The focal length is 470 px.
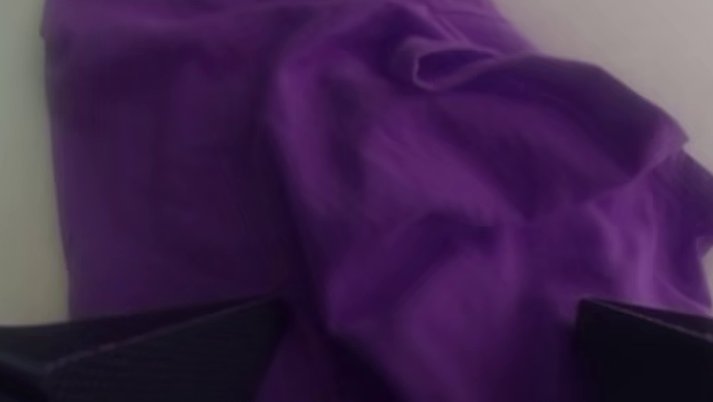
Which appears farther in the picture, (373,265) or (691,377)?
(373,265)

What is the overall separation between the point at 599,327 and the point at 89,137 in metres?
0.160

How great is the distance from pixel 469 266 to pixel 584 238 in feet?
0.115

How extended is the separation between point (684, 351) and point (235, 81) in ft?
0.444

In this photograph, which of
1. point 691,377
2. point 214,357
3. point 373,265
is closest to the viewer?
point 691,377

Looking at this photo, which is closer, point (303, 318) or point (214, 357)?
point (214, 357)

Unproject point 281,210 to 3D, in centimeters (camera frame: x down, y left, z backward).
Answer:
(0.3, 2.0, -12.7)

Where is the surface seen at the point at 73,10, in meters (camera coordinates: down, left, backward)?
(-0.072, 0.114, -0.149)

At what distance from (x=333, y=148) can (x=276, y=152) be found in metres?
0.016

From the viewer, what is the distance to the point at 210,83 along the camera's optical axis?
5.56 inches

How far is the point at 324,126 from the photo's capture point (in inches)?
5.12

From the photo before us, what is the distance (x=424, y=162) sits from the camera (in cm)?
12.6

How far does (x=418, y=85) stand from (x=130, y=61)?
0.323 ft

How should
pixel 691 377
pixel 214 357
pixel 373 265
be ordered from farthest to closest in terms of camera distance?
pixel 373 265, pixel 214 357, pixel 691 377

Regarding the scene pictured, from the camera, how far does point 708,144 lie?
155 millimetres

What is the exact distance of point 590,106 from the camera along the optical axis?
125 mm

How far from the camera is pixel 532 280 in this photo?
0.120 meters

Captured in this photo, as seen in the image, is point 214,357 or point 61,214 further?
point 61,214

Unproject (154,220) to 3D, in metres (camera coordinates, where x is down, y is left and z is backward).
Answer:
(0.006, 0.061, -0.133)

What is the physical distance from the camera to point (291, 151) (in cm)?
12.7

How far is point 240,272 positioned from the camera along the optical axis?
0.127 metres

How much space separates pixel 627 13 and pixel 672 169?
8.3cm

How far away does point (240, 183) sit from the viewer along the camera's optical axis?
132mm
